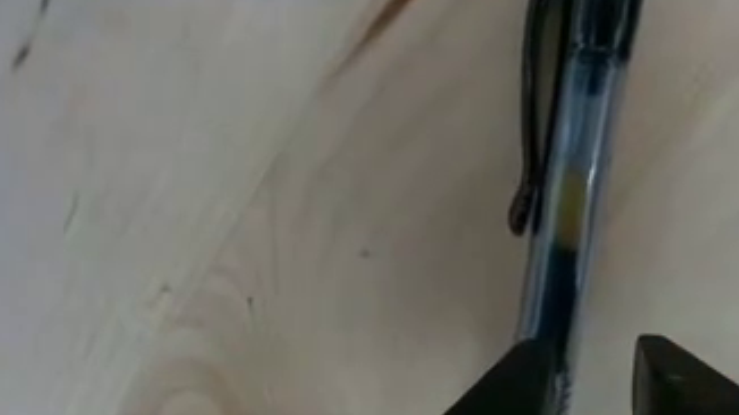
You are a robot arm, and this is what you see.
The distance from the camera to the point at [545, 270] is 3.8 inches.
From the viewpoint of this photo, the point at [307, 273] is 4.0 inches away.
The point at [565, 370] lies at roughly 3.9 inches from the camera.
